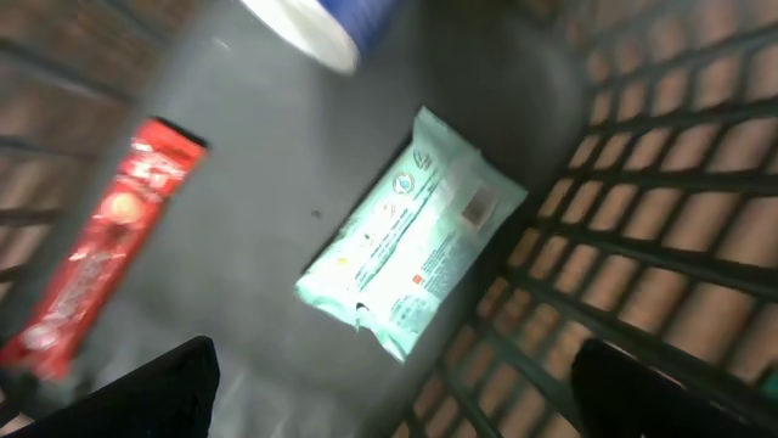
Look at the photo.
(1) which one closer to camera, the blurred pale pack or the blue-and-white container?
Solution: blue-and-white container
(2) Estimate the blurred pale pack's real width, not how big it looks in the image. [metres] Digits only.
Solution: 0.08
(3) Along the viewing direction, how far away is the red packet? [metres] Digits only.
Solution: 0.23
